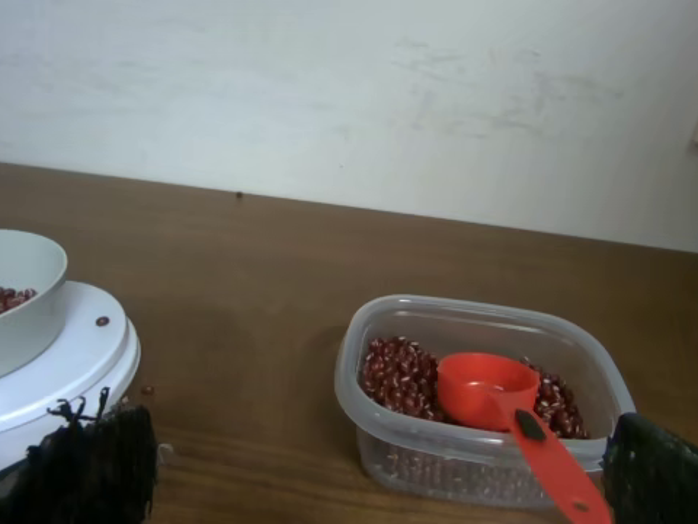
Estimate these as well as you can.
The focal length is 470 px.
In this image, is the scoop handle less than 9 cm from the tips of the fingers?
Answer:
No
